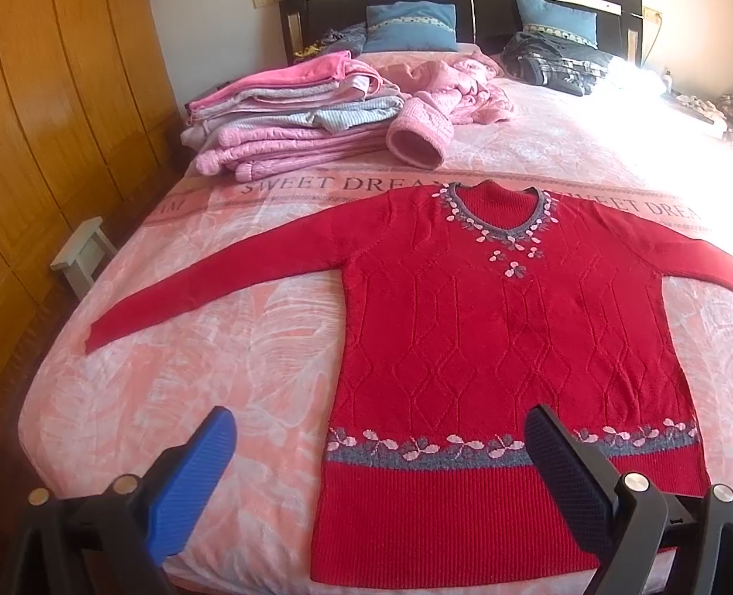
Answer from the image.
Can you see whether the surface at (247, 433) or the surface at (365, 329) is farther from the camera?

the surface at (365, 329)

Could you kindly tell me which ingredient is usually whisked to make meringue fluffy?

Egg whites

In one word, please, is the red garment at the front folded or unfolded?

Unfolded

How far back from the lens is the bed at (193, 375)?

37.6 centimeters

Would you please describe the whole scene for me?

A red long-sleeved sweater with grey and pink leaf-like trim lies spread out on a bed with a pink patterned cover. Behind it are a stack of mostly pink clothes, a loose pink knitted garment and blue cushions near a dark headboard. Wooden panels line the left side, and two gripper jaws reach in from the bottom of the view.

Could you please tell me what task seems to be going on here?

Folding clothes

Report the depth value at the surface at (424, 12).

126.0 centimeters

how far away is the red sweater at (503, 351) from the camera in this shot

35.1 centimeters

